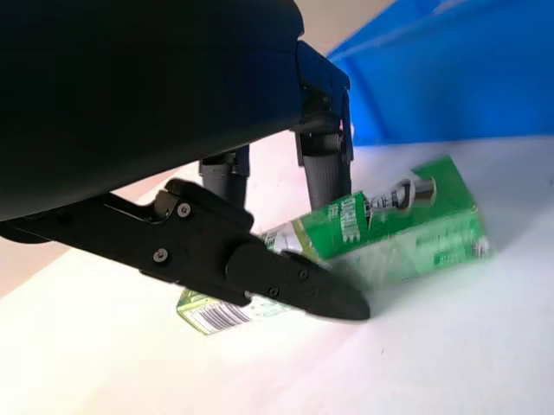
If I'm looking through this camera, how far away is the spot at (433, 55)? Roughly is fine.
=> About 17 centimetres
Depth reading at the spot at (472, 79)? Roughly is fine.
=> About 16 centimetres
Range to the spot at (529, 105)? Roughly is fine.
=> About 15 centimetres
